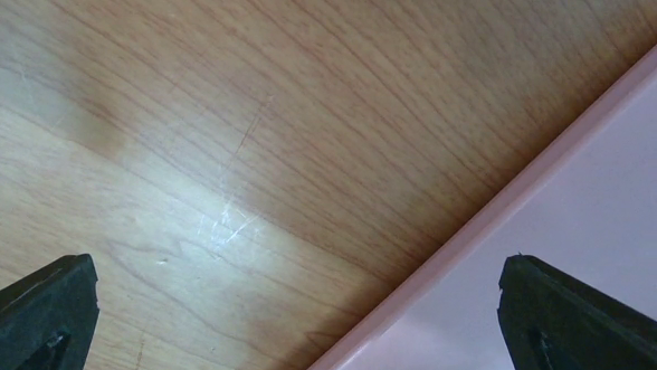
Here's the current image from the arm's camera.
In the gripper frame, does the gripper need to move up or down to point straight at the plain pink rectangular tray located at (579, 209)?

down

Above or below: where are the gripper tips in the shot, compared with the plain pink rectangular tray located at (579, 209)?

below

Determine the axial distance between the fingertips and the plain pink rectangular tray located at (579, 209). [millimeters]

65 millimetres

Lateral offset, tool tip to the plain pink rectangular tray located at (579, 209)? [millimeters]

right: 108 millimetres

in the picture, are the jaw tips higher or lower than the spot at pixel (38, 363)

higher

